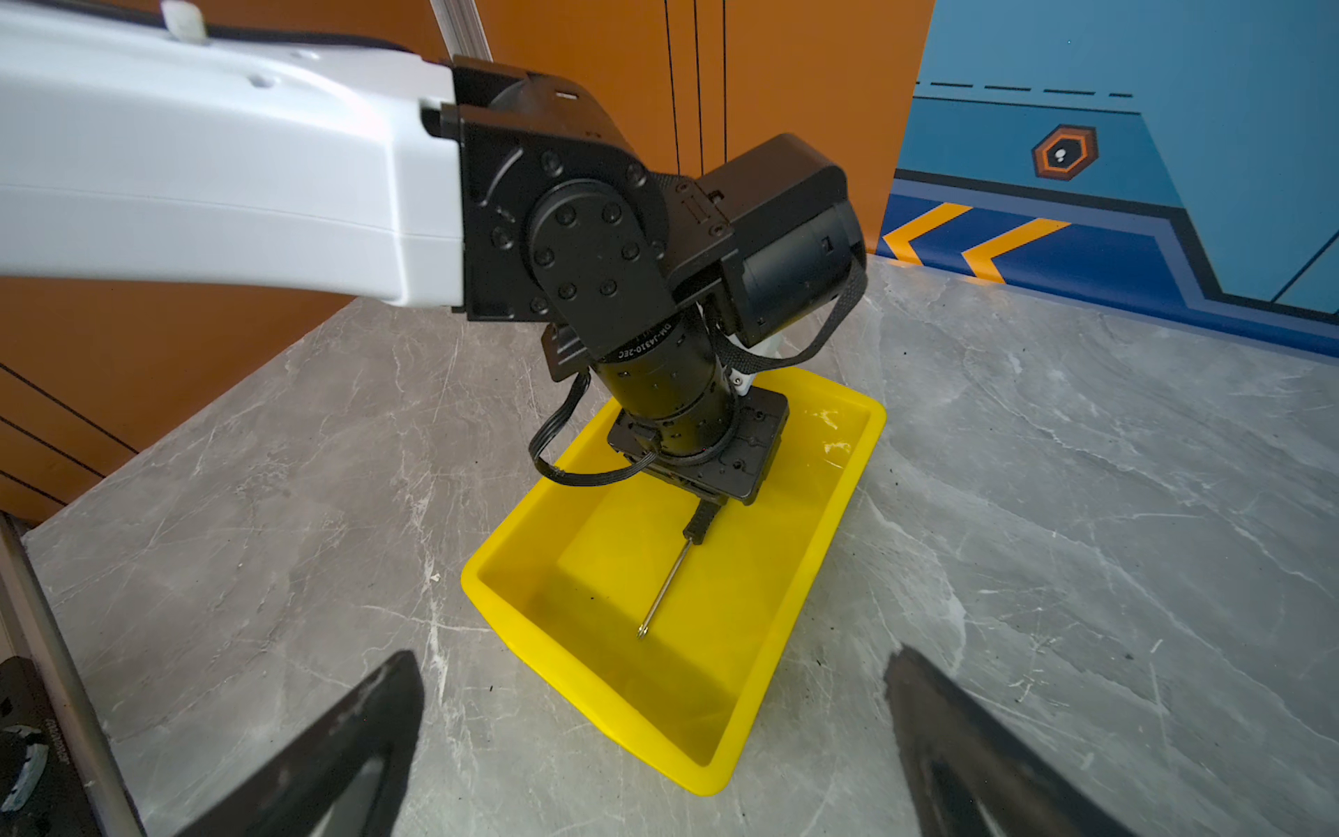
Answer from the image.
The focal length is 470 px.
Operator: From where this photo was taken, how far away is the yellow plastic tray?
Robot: 34.4 centimetres.
